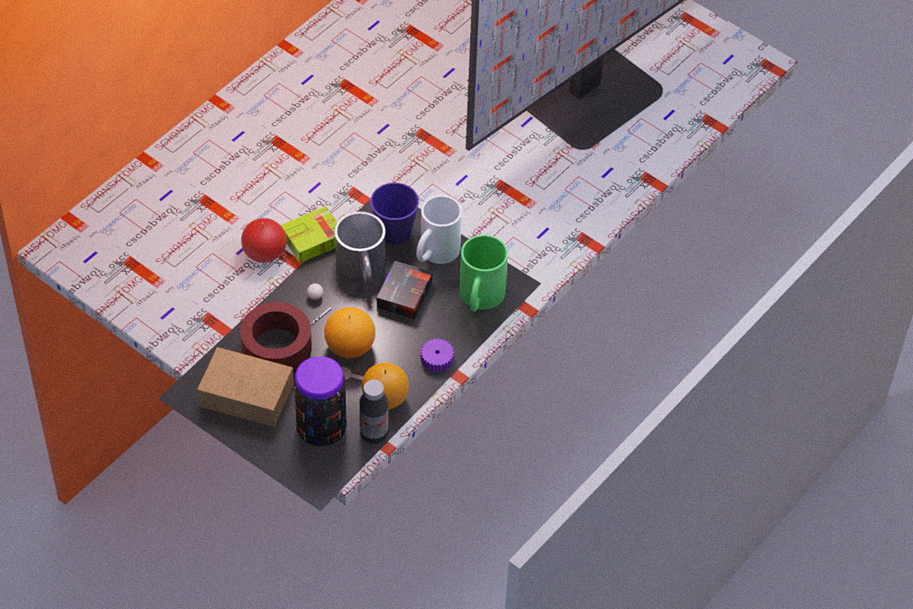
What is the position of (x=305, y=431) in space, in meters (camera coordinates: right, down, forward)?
(-0.235, 0.198, 3.481)

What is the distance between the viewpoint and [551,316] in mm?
4644

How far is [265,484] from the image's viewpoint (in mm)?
4376

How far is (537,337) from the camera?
181.51 inches

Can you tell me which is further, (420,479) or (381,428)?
(420,479)

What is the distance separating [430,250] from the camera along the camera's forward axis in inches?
146.24

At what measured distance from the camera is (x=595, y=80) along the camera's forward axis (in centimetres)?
395.9

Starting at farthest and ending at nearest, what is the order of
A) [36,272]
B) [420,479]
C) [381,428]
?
[420,479] > [36,272] > [381,428]

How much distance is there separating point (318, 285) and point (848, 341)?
0.991 meters

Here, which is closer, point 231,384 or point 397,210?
point 231,384

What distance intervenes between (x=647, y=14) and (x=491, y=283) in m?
0.626

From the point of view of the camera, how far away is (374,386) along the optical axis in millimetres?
3430

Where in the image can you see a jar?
(320, 401)

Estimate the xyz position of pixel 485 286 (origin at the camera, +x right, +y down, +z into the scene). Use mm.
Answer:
(47, -30, 3629)

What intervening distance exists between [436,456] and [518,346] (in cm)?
32.2

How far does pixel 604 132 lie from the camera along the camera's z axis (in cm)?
391.2

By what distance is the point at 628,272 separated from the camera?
4.720 metres

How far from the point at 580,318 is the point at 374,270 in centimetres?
102.4

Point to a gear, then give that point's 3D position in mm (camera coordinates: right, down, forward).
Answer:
[437,355], at (-30, 82, 3597)
